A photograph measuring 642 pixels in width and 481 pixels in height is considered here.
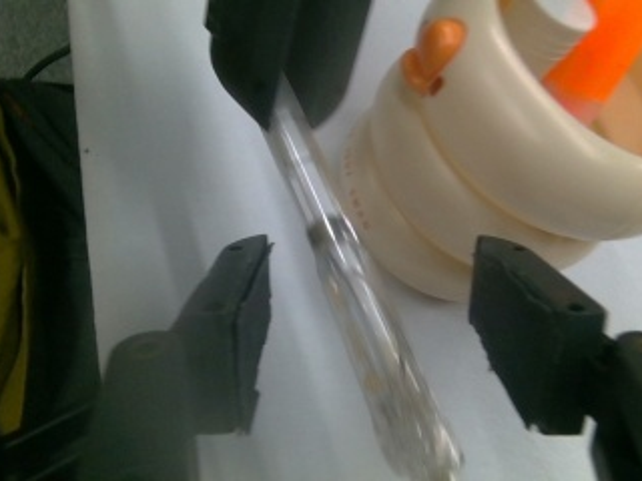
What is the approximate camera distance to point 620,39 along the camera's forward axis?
137 millimetres

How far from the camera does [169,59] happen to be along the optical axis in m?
0.202

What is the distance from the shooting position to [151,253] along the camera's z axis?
16.1cm

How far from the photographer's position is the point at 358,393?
0.535 feet

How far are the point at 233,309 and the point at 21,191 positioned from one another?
0.761ft

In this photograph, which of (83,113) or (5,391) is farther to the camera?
(5,391)

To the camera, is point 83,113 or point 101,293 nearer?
point 101,293

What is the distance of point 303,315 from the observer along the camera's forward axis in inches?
6.66

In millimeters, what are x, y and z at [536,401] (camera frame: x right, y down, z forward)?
(37, 28, 74)

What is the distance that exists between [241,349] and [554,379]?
0.052 metres

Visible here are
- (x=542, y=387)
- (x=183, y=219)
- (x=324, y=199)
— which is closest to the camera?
(x=542, y=387)

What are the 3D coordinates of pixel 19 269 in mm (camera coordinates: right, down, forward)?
(-148, 14, 216)

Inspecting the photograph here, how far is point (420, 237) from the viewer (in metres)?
0.157

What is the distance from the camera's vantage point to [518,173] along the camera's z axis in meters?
0.113

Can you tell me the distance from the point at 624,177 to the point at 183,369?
11.3 centimetres

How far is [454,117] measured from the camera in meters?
0.118

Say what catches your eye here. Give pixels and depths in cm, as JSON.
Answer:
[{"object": "orange highlighter", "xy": [610, 51], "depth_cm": 14.0}]

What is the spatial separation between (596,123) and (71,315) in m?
0.259
